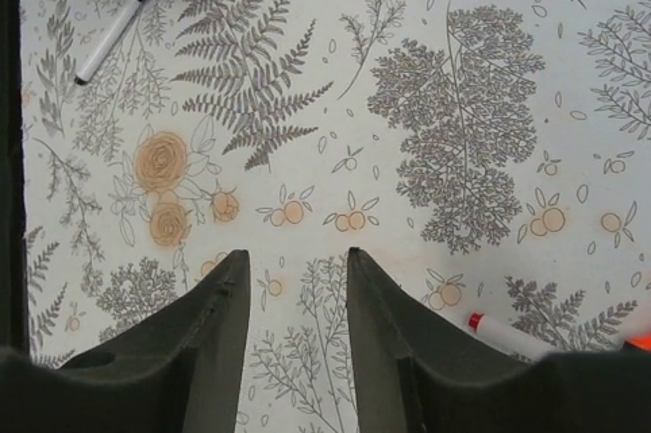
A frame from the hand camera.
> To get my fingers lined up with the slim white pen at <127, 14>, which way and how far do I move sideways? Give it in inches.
Left by 4.8 inches
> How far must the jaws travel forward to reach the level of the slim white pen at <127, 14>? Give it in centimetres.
~24.9 centimetres
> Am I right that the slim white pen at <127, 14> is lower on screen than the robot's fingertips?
No
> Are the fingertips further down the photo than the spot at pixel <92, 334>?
No
